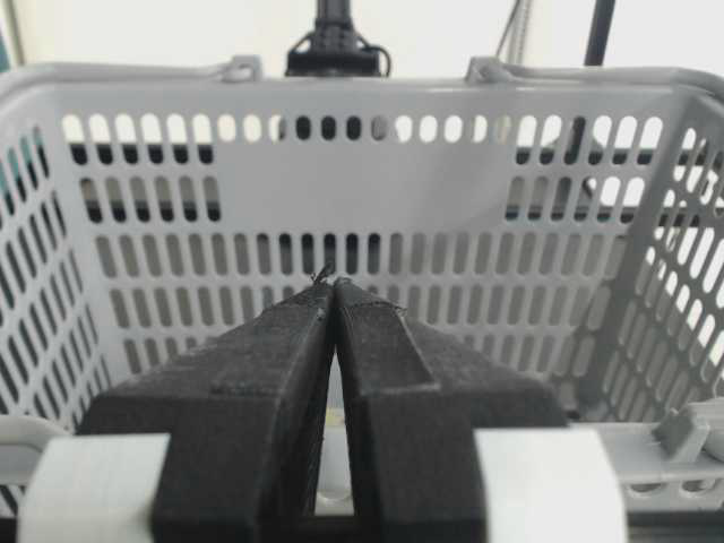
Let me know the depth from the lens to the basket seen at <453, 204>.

45.6cm

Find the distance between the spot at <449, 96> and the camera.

39.2cm

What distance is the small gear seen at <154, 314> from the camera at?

Not visible

